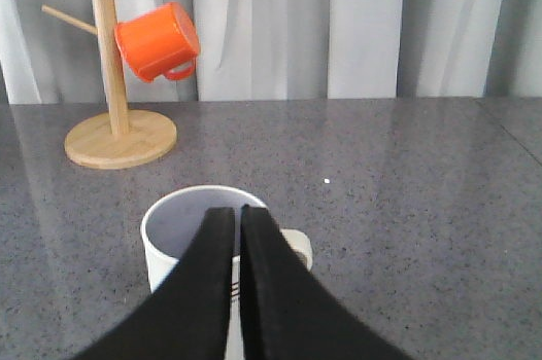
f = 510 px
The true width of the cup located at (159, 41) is 82mm.
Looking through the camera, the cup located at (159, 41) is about 530mm away.
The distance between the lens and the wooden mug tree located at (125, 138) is 598mm.
